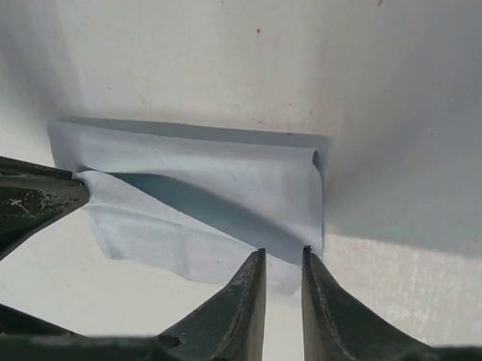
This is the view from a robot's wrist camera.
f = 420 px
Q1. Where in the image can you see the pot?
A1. No pot in view

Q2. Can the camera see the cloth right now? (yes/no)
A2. Yes

